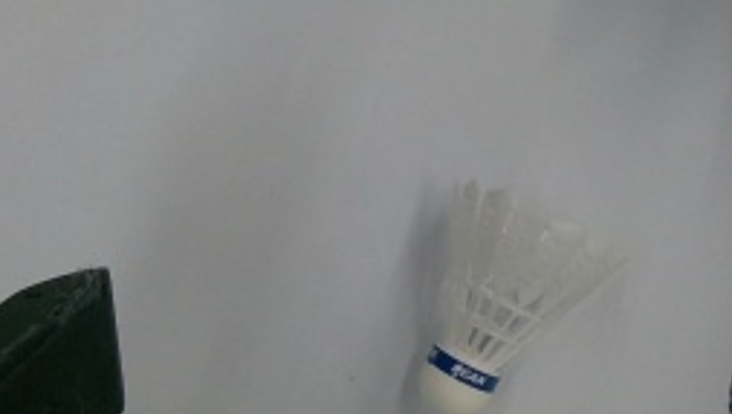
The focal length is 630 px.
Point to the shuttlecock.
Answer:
(496,302)

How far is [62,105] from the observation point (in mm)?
314

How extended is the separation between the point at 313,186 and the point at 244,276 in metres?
0.049

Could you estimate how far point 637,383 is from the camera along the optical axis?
0.747ft

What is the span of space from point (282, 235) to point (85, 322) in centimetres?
19.5

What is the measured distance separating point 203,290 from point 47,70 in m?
0.149

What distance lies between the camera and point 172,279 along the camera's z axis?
27.2 centimetres

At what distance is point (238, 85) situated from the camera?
30.1 centimetres

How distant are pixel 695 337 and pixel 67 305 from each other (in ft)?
0.740

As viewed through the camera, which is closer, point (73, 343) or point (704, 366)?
point (73, 343)

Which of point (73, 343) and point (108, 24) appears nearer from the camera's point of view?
point (73, 343)

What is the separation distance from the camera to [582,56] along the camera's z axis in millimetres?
277

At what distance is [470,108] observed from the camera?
277mm

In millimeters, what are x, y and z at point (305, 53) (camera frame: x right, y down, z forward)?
(-28, -72, 301)

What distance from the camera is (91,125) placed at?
307 mm

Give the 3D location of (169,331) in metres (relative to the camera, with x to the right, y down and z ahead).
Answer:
(-0.083, 0.053, 0.264)

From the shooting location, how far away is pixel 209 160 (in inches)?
11.41

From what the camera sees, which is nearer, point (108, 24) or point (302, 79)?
point (302, 79)
